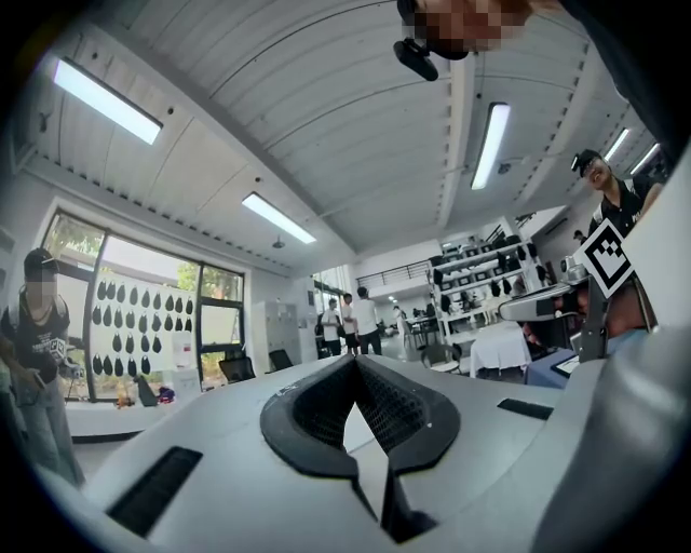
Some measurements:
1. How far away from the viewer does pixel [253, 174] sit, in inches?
Maybe 58.9 inches.
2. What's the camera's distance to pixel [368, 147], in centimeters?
About 148.4 centimeters.
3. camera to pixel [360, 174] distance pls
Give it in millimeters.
Depth: 1828 millimeters.
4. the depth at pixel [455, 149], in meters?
Somewhere near 1.377 meters.
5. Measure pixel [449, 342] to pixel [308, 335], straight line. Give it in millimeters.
roughly 2976 millimeters
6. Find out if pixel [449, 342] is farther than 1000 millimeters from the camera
Yes.
